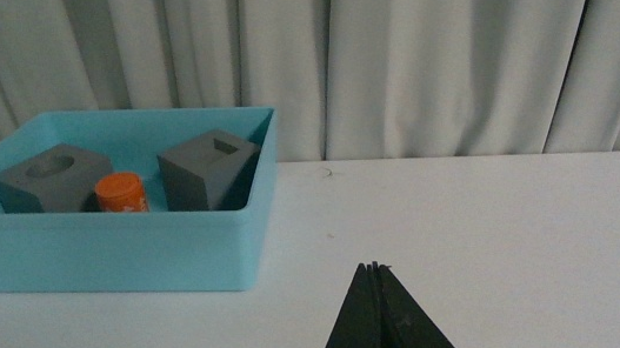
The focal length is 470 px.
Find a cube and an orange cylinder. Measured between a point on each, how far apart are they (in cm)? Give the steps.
Cube: pixel (54, 181), depth ≈ 49.9 cm
Orange cylinder: pixel (120, 192), depth ≈ 47.9 cm
Gap in the image plane ≈ 8.0 cm
Depth gap = 49.9 - 47.9 = 2.0 cm
Distance = sqrt(gap in the image plane^2 + depth gap^2) = sqrt(8.0^2 + 2.0^2) = 8.2 cm
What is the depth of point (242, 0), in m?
0.556
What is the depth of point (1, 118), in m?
0.650
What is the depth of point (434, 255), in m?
0.513
